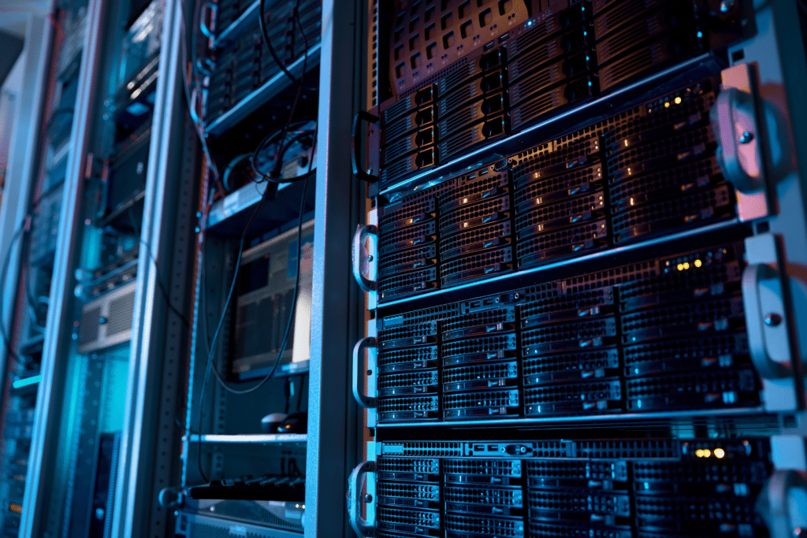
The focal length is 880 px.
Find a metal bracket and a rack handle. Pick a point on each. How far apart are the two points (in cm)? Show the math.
Metal bracket: at (740, 141), depth ≈ 79.7 cm
Rack handle: at (767, 321), depth ≈ 76.1 cm
Offset across the image ≈ 16.1 cm
Depth offset = 79.7 - 76.1 = 3.6 cm
Straight-line distance = √(offset across the image² + depth offset²) = √(16.1² + 3.6²) = 16.5 cm
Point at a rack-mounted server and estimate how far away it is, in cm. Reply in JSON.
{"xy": [561, 199], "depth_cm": 94.6}
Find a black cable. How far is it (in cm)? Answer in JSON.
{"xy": [217, 330], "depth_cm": 147.6}
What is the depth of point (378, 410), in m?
1.118
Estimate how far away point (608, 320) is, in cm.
88.2
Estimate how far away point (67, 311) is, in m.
1.992
